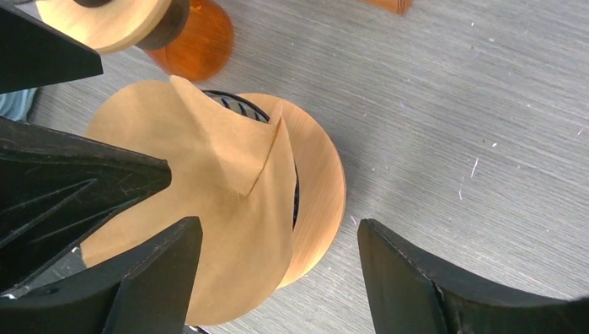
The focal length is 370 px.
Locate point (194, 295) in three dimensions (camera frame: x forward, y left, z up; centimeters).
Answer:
(14.9, 4.2, -5.4)

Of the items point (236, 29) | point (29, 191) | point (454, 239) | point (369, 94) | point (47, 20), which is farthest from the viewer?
point (236, 29)

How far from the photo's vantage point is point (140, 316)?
87 millimetres

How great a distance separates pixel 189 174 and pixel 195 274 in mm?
41

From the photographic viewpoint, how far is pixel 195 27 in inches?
12.96

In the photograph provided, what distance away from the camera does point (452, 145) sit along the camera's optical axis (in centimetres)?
32.5

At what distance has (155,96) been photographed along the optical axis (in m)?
0.15

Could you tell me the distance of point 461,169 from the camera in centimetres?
32.1

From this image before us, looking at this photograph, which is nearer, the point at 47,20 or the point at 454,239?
the point at 47,20

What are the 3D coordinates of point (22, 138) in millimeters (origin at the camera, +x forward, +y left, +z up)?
(105, 81, 8)

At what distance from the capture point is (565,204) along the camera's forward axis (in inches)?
11.80

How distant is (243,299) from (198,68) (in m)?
0.28

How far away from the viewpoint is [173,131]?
0.505 ft

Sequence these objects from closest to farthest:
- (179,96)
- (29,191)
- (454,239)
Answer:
(29,191) < (179,96) < (454,239)

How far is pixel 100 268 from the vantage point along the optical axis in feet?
0.29

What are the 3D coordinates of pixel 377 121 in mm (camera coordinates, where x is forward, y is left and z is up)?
(343, -76, 42)

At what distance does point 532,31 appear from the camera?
0.32m

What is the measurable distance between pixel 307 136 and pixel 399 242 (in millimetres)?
108

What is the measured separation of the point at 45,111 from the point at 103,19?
25.8 cm

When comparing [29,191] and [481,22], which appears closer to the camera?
[29,191]

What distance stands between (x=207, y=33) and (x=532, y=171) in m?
0.31

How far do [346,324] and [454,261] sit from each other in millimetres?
113

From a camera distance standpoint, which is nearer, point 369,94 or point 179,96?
point 179,96
